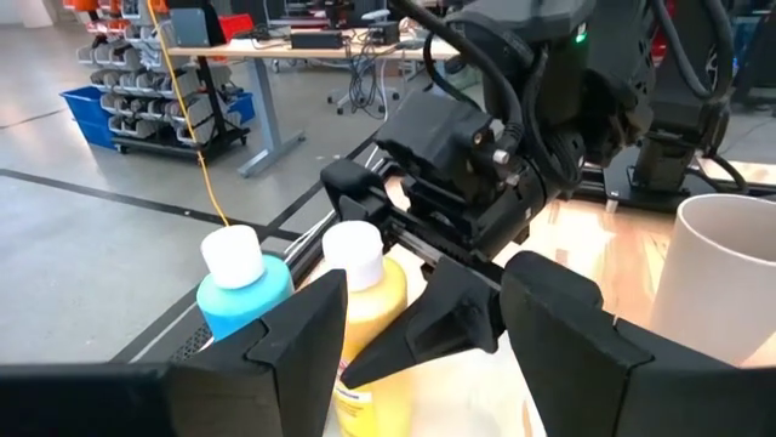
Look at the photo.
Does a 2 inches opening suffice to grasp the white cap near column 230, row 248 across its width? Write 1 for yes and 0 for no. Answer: 1
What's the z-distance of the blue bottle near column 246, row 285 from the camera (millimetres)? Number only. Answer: 197
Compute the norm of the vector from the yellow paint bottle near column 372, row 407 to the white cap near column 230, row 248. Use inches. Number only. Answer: 4.6
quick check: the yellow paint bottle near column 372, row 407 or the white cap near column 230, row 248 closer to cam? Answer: white cap
